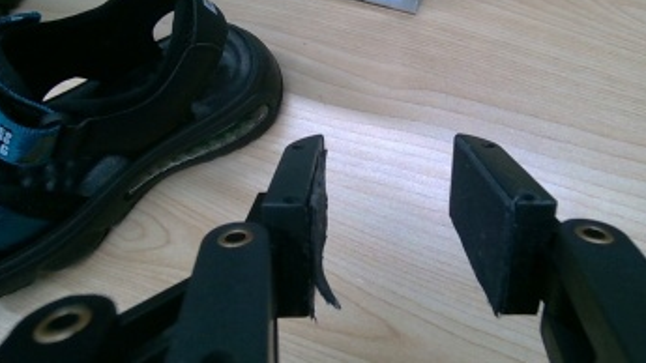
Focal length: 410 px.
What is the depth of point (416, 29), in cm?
25.8
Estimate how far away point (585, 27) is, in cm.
25.5
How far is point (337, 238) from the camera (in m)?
0.196
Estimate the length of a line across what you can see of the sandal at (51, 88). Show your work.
Real span ≈ 9.4 cm
Edge pixels: (4, 19), (132, 205)
Span in the image = √((132 - 4)² + (205 - 19)²) = 226 px
